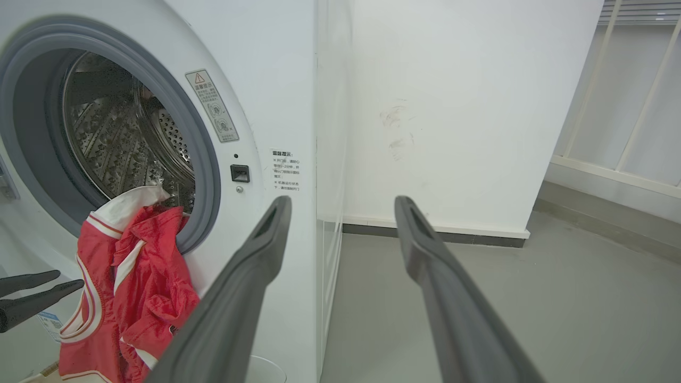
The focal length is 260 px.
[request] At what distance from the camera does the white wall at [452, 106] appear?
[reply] about 32.4 inches
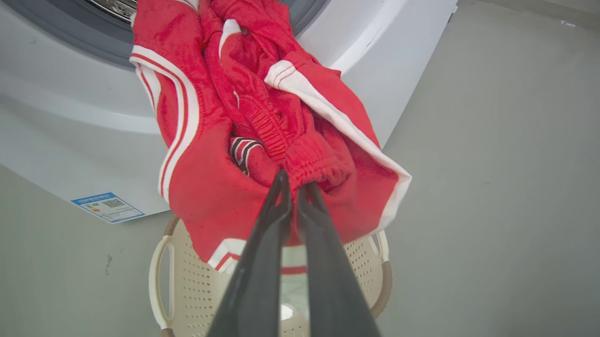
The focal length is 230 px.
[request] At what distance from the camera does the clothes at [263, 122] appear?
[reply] about 6.7 inches
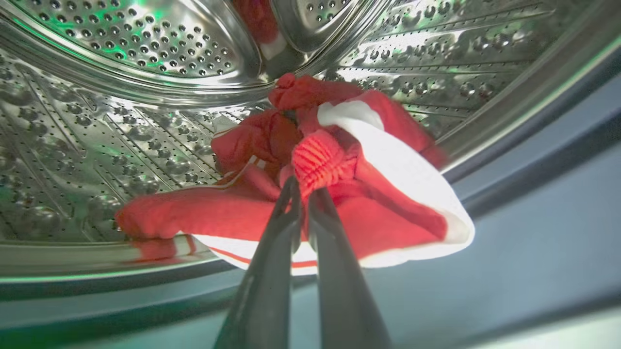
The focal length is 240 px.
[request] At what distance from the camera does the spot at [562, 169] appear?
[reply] about 4.7 inches
